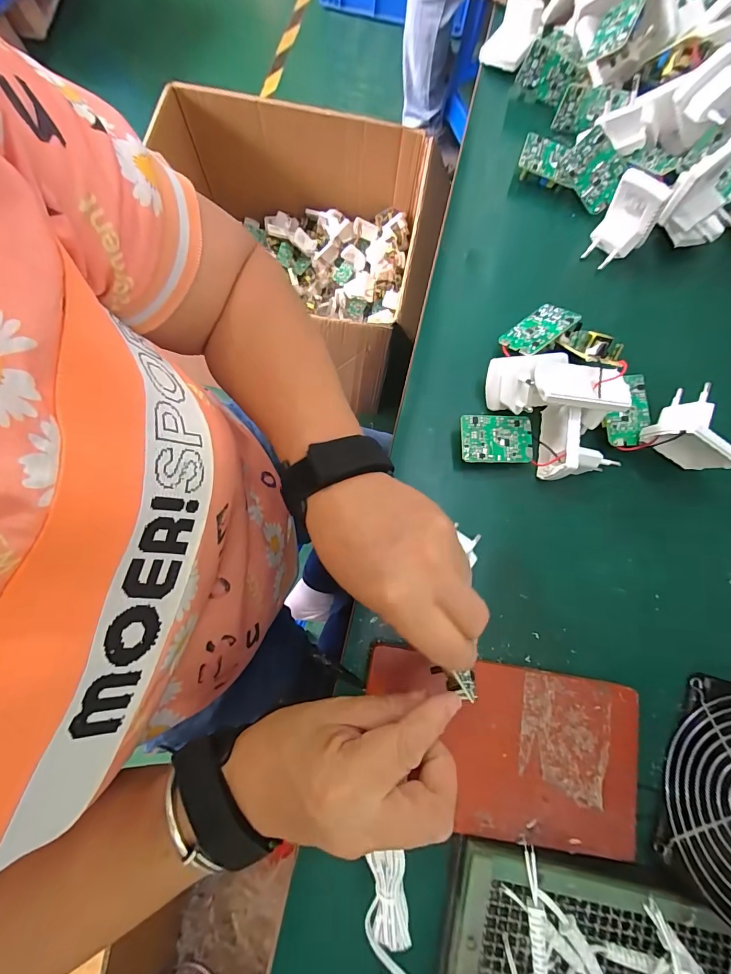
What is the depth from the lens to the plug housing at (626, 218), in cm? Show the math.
Edges: (652, 176), (601, 269)
True span across the line of sight ≈ 8.4 cm
Apparent span = sqrt((652 - 601)^2 + (269 - 176)^2) = 106 px
Focal length ≈ 400 px
Distance from the camera = focal length * true span / apparent span = 400 * 8.4 / 106 = 31.7 cm
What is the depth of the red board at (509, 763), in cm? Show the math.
Edges: (365, 690), (638, 737)
True span across the line of sight ≈ 17.9 cm
Apparent span = sqrt((638 - 365)^2 + (737 - 690)^2) = 277 px
Distance from the camera = focal length * true span / apparent span = 400 * 17.9 / 277 = 25.8 cm
